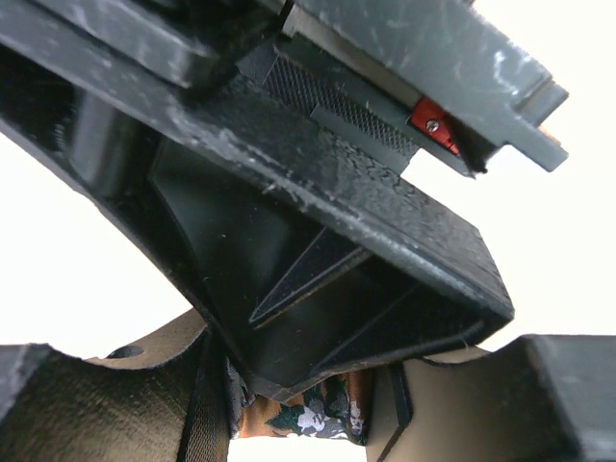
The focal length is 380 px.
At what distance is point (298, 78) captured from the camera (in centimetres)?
7.5

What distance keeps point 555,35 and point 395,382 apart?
0.466 ft

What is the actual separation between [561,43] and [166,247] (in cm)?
15.6

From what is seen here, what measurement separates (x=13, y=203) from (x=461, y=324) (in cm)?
18.2

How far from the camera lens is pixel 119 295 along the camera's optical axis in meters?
0.174

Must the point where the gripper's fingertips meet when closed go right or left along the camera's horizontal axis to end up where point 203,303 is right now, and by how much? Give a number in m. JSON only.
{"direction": "left", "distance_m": 0.019}

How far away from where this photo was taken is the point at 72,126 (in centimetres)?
5.3

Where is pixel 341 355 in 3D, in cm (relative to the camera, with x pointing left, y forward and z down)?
(-0.7, 8.7, 2.8)

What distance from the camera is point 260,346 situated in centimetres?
9.2

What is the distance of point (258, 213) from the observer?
0.232 feet

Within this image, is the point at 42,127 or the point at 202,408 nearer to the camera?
the point at 42,127

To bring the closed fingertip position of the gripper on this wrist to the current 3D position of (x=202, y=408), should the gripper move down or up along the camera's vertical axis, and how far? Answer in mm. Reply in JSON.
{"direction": "down", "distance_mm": 17}

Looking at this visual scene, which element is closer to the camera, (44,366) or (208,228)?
(44,366)

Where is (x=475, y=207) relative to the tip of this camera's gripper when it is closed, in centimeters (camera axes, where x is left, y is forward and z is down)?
(-7.2, 0.6, -2.9)

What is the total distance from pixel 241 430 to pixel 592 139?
0.167 metres

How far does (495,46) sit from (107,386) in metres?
0.061

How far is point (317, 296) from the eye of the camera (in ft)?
0.263

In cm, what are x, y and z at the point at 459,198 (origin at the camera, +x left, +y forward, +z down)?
(-6.2, 15.5, -1.4)

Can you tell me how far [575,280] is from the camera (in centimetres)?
16.3

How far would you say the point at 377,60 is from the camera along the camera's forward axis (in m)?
0.046

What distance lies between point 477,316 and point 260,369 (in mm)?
59

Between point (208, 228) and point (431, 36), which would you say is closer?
point (431, 36)

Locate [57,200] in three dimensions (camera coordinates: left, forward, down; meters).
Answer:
(0.108, 0.161, -0.014)

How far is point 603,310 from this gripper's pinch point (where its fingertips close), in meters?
0.137

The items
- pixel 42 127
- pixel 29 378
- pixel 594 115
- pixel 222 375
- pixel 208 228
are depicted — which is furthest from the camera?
pixel 594 115

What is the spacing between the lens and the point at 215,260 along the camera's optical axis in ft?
0.256

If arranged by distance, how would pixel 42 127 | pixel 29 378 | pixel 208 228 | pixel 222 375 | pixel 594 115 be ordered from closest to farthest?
1. pixel 29 378
2. pixel 42 127
3. pixel 208 228
4. pixel 222 375
5. pixel 594 115
